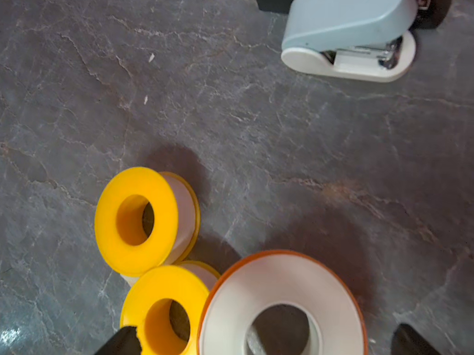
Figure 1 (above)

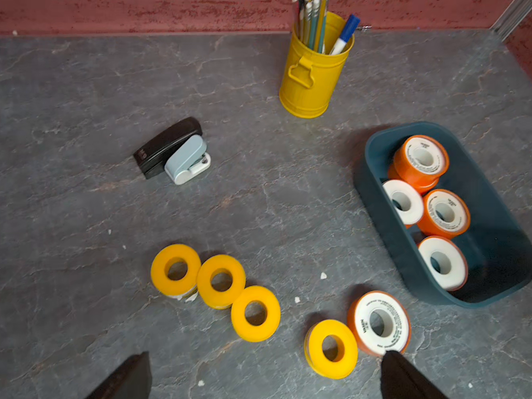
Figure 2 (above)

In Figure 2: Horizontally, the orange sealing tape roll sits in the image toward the right.
